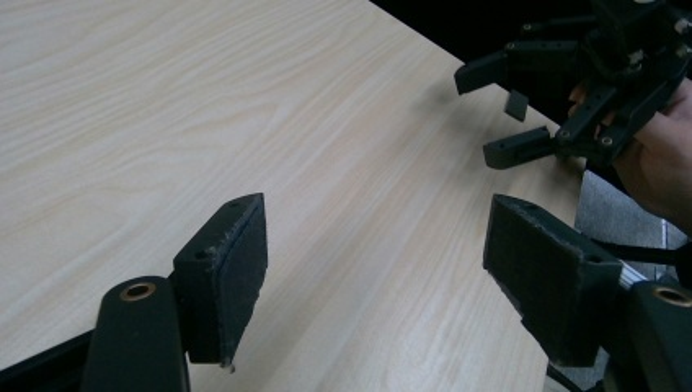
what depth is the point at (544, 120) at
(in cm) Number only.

36.2

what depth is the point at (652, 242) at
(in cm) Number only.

137.1

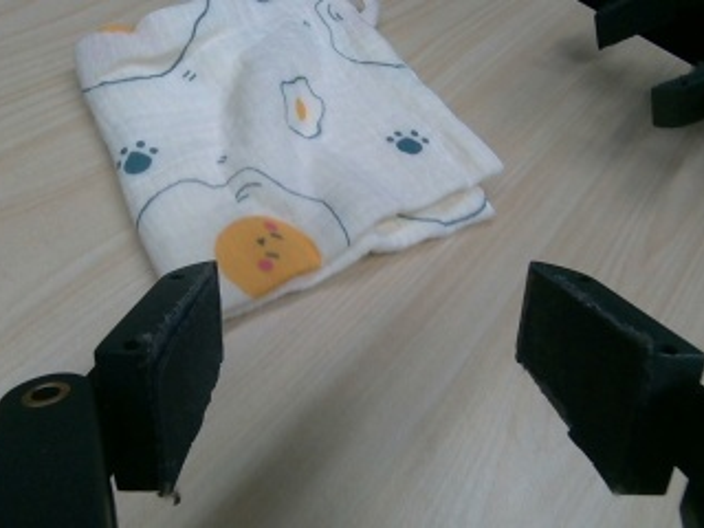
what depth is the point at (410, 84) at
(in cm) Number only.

22.8

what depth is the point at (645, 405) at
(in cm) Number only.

7.0

